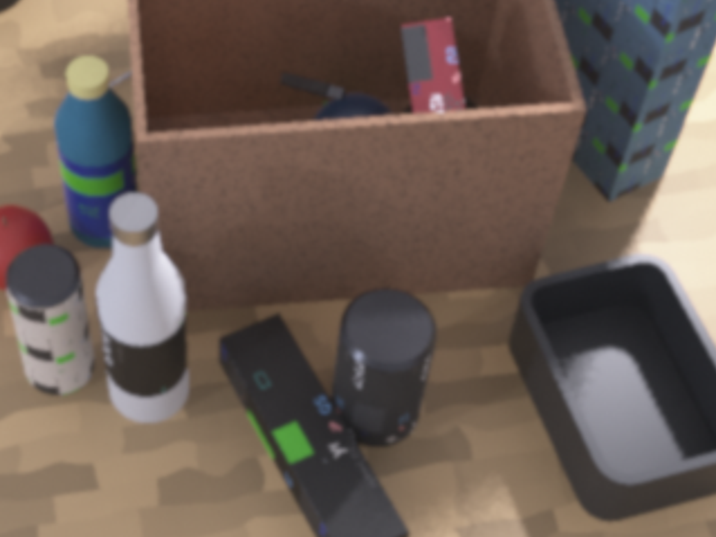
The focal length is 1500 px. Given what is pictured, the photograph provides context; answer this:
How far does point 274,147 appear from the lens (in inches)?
39.69

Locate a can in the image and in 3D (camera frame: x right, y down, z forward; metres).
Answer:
(382, 365), at (0.016, 0.064, 1.019)

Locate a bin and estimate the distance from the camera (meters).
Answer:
(629, 387), 1.160 meters

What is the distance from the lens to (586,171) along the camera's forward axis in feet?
4.14

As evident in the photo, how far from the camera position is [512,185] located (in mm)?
1085

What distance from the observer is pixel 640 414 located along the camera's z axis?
1.15 meters

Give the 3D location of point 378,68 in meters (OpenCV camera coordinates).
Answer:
(0.017, -0.167, 1.257)

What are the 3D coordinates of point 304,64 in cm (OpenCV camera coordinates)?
(-4.4, -16.9, 123.8)

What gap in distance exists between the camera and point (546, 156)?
106.1 centimetres

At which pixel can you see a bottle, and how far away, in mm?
(93,151), 1088 mm

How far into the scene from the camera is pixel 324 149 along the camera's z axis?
1.02 meters

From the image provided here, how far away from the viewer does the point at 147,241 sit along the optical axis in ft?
3.10

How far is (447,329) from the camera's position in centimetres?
117.9
